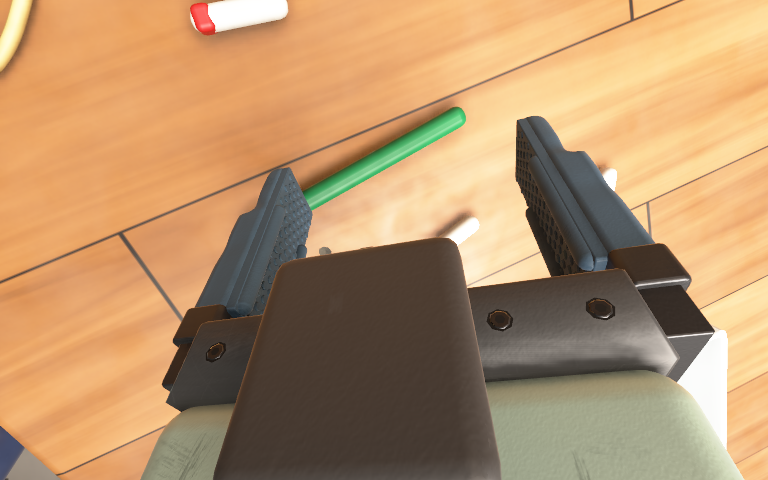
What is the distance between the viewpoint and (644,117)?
23.2 centimetres

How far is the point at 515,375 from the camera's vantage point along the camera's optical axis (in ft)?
0.20

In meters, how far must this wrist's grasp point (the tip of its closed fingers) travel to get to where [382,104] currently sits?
0.06

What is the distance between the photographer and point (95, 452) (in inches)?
8.65

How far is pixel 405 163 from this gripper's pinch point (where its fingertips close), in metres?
0.05

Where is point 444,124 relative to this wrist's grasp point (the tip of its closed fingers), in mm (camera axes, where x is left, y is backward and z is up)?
(-25, -38, 33)

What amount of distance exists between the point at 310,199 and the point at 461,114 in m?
0.10

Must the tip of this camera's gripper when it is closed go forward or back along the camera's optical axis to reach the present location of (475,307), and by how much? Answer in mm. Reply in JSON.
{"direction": "back", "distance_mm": 85}

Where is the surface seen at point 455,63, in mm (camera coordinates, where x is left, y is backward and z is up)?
(-40, -195, 98)

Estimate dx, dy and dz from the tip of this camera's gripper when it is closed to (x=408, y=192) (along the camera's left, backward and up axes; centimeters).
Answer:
(-0.6, -5.7, -0.1)

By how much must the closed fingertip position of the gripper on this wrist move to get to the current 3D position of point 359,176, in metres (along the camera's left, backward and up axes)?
(0.022, -0.037, 0.005)

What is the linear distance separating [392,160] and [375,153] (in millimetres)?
10

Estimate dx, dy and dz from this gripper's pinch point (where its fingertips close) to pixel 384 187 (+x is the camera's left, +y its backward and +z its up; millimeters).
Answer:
(8, -53, 1)

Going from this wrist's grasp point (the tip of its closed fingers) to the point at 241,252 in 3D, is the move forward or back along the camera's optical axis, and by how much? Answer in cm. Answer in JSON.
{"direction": "back", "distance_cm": 3.8}

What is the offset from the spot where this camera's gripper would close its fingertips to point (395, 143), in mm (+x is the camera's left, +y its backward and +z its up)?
(2, -37, 23)

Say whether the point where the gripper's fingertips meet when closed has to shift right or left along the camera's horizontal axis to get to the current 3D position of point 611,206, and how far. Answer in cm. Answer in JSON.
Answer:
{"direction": "right", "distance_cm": 5.2}

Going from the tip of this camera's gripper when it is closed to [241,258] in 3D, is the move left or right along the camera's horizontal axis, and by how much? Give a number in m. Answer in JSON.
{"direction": "left", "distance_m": 0.055}

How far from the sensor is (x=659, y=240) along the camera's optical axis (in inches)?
10.53

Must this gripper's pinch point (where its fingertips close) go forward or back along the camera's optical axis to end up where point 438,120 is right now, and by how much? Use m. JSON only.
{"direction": "forward", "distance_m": 0.038}
